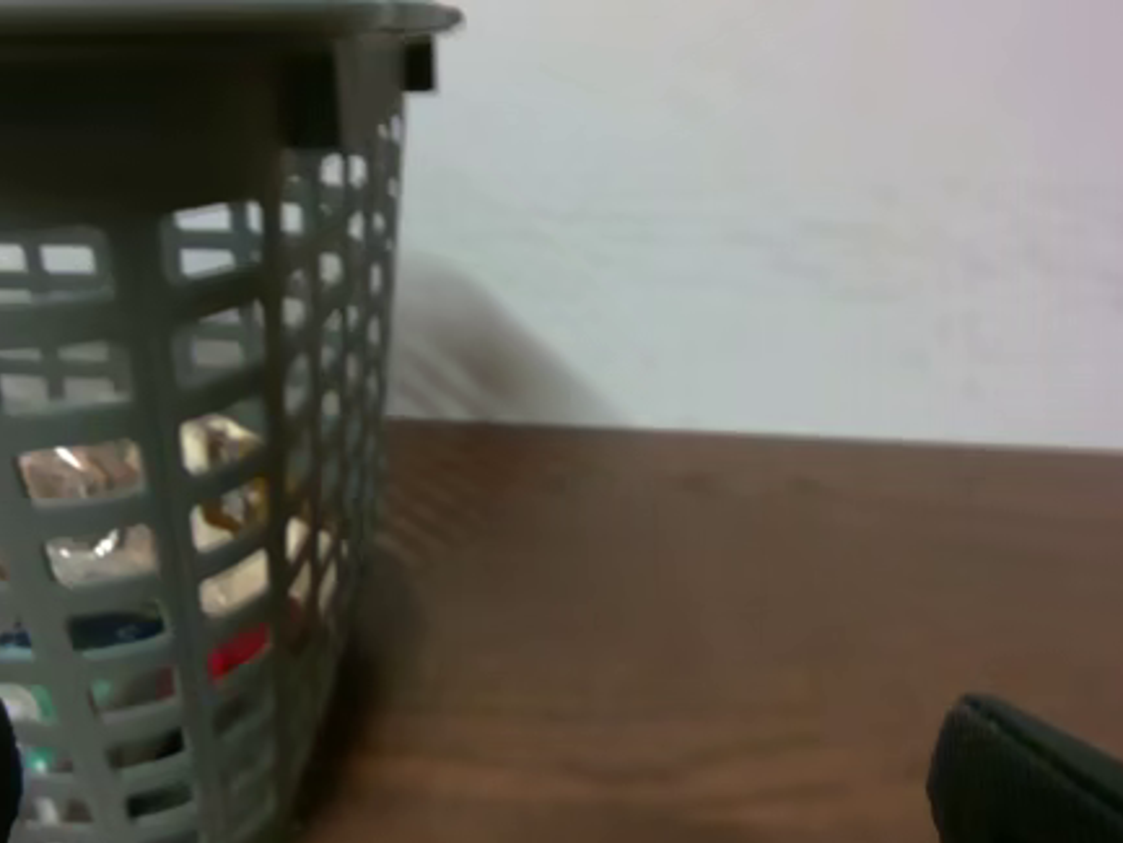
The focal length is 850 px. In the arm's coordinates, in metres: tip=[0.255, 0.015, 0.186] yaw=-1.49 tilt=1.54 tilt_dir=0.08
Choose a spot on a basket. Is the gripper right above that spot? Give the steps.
Basket: pixel (29, 208)
Going straight down, the gripper lands: below the image
Offset right in the image ≈ -0.077 m
Offset up in the image ≈ 0.076 m
Image right, in the arm's axes = (cos(yaw), sin(yaw)) = (cos(-1.49), sin(-1.49)) = (0.081, -0.997)
Image up, in the arm's axes = (-sin(yaw), cos(yaw)) = (0.997, 0.081)
Move = offset right × image right + offset up × image up = -0.077 × (0.081, -0.997) + 0.076 × (0.997, 0.081) = (0.070, 0.083) m
Target = tip + move = (0.255, 0.015) + (0.070, 0.083) = (0.325, 0.098) m
Length of the move = √(0.070² + 0.083²) = 0.109 m
Lined up (within 0.02 m)? 0.109 ≥ 0.02, so no
